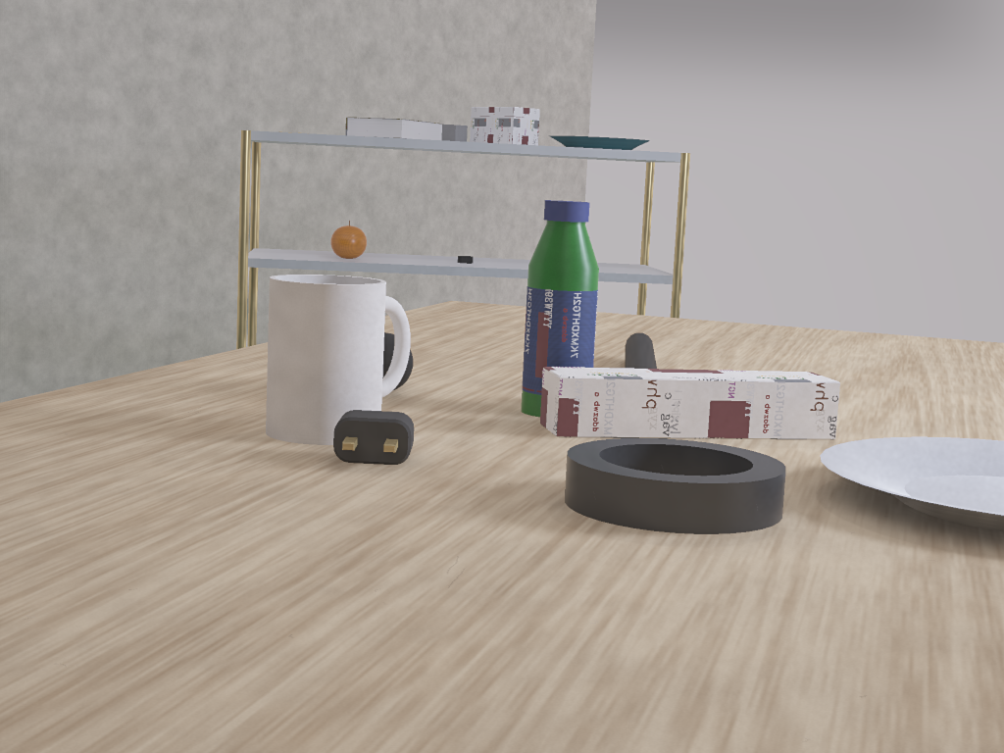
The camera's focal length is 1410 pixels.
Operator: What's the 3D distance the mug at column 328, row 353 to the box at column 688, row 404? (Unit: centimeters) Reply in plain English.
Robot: Going straight from the mug at column 328, row 353 to the box at column 688, row 404 covers 23.2 centimetres.
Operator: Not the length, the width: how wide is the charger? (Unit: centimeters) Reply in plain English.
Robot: The real-world width of the charger is close to 2.8 centimetres.
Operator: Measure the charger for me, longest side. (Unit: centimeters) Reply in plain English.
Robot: Lengthwise, the charger comes in at around 4.3 centimetres.
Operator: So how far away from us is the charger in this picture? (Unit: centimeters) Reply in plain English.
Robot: Seen from the camera, the charger lies at a depth of 76.3 centimetres.
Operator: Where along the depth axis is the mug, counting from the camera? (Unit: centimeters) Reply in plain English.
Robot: Seen from the camera, the mug lies at a depth of 80.4 centimetres.
